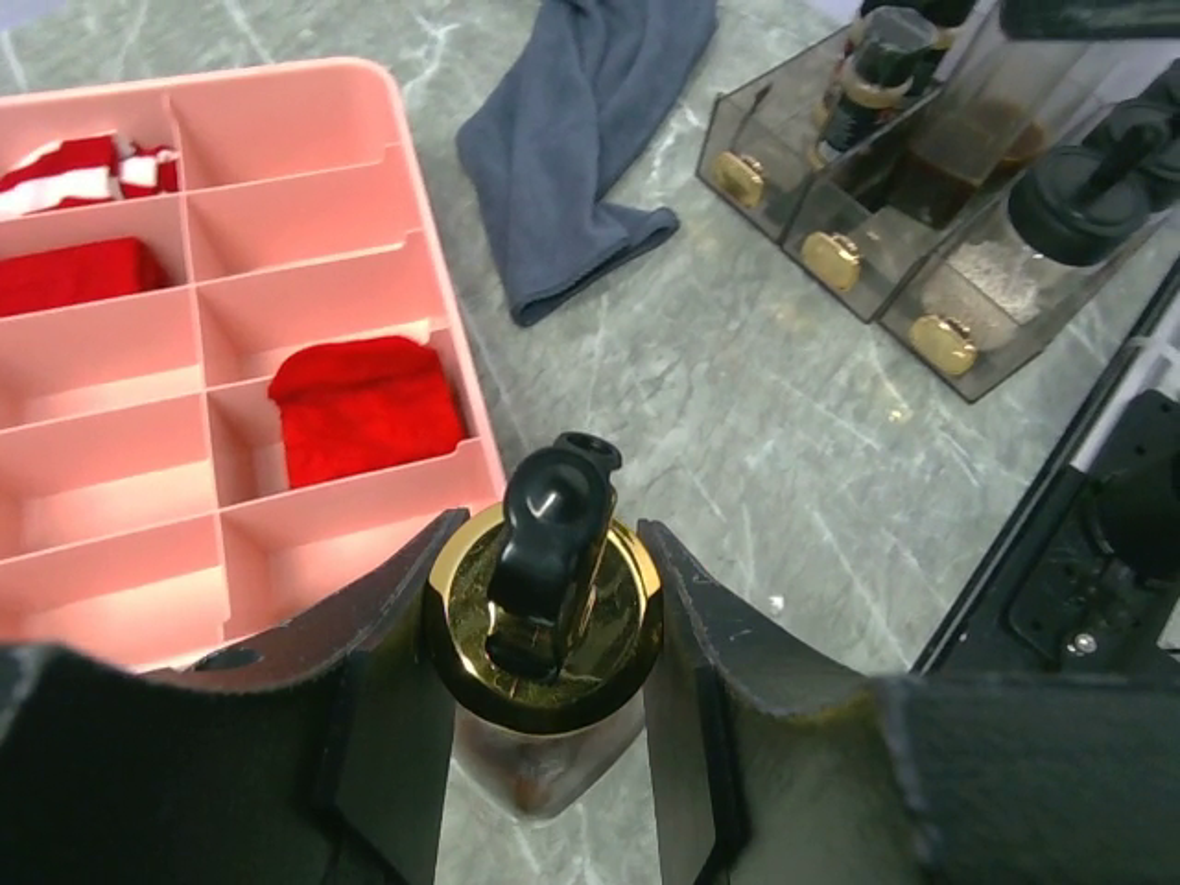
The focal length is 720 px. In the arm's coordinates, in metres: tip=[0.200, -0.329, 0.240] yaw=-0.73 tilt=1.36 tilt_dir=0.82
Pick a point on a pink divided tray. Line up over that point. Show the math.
Pink divided tray: at (157, 542)
Spot straight below the gripper: (558, 532)
Offset right in the picture ≈ -0.162 m
Offset up in the picture ≈ 0.050 m
Picture right, in the arm's axes = (cos(yaw), sin(yaw)) = (cos(-0.73), sin(-0.73)) = (0.745, -0.667)
Picture up, in the arm's axes = (-sin(yaw), cos(yaw)) = (0.667, 0.745)
Move = offset right × picture right + offset up × picture up = -0.162 × (0.745, -0.667) + 0.050 × (0.667, 0.745) = (-0.087, 0.145) m
Goal = tip + move = (0.200, -0.329) + (-0.087, 0.145) = (0.113, -0.184) m
Distance to move = √((-0.087)² + 0.145²) = 0.169 m
Lined up already (within 0.02 m)? 0.169 ≥ 0.02, so no
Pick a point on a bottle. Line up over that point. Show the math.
Bottle: at (874, 78)
Spot straight below the gripper: (558, 532)
Offset right in the picture ≈ 0.185 m
Offset up in the picture ≈ 0.340 m
Picture right, in the arm's axes = (cos(yaw), sin(yaw)) = (cos(-0.73), sin(-0.73)) = (0.745, -0.667)
Picture up, in the arm's axes = (-sin(yaw), cos(yaw)) = (0.667, 0.745)
Move = offset right × picture right + offset up × picture up = 0.185 × (0.745, -0.667) + 0.340 × (0.667, 0.745) = (0.365, 0.130) m
Goal = tip + move = (0.200, -0.329) + (0.365, 0.130) = (0.565, -0.199) m
Distance to move = √(0.365² + 0.130²) = 0.387 m
Lined up already (within 0.02 m)? 0.387 ≥ 0.02, so no
